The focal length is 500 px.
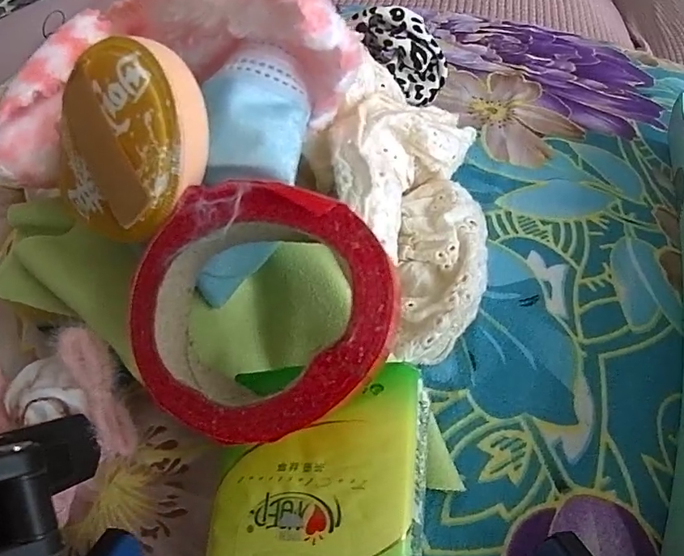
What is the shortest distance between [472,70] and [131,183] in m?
0.221

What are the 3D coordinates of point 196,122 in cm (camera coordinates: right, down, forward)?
(-3.0, -3.4, 9.9)

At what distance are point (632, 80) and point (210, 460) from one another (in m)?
0.306

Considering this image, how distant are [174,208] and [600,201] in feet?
0.526

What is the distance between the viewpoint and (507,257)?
0.164 metres

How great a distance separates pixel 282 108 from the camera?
0.116 m

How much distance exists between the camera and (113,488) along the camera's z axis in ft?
0.416

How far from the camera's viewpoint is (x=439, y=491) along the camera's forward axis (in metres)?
0.118

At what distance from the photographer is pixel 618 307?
147 mm

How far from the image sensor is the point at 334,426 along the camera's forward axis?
0.104m

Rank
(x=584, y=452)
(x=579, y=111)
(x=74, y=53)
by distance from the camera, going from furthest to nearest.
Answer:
1. (x=579, y=111)
2. (x=74, y=53)
3. (x=584, y=452)

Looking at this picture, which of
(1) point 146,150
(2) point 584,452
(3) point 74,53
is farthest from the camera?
(3) point 74,53

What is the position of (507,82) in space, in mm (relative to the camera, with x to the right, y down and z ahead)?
(88, -111, 249)

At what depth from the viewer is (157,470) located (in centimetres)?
13.0

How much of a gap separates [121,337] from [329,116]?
0.263 feet

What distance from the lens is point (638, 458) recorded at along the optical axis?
0.373ft

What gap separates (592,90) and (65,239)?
0.265 m

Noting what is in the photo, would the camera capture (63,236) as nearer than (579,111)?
Yes

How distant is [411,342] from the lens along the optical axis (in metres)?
0.135

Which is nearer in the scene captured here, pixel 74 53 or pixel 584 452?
pixel 584 452

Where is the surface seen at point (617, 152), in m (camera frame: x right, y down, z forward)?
(0.126, -0.065, 0.204)

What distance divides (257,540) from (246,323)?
57 millimetres

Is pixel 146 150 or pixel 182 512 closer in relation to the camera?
pixel 146 150
